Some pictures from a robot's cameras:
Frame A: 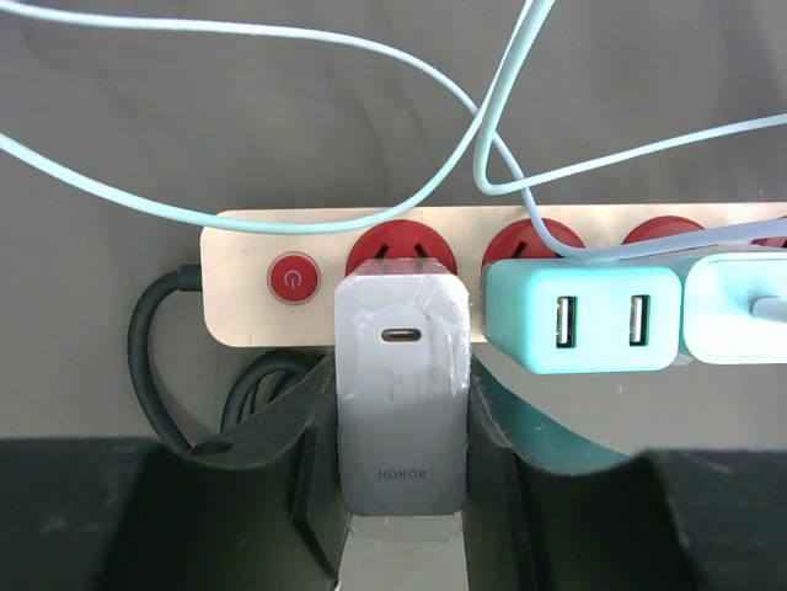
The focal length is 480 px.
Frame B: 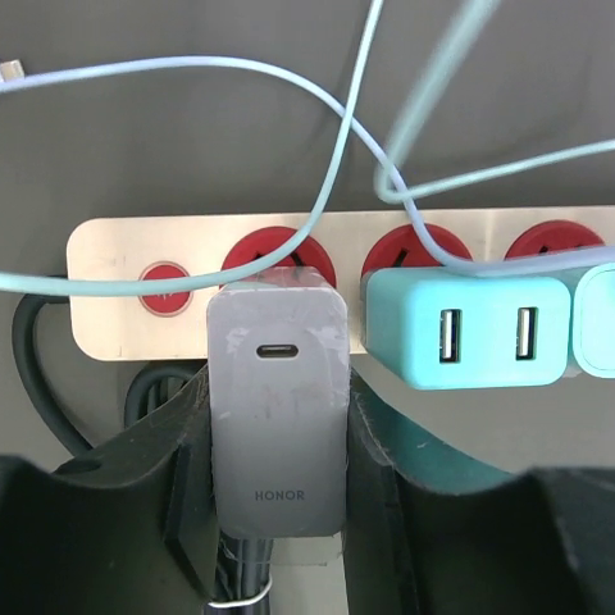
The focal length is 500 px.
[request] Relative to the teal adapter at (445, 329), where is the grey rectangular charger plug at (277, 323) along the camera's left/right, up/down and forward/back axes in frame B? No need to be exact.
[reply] Left 4 cm, then up 0 cm, then back 1 cm.
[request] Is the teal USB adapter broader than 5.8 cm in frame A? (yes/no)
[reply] No.
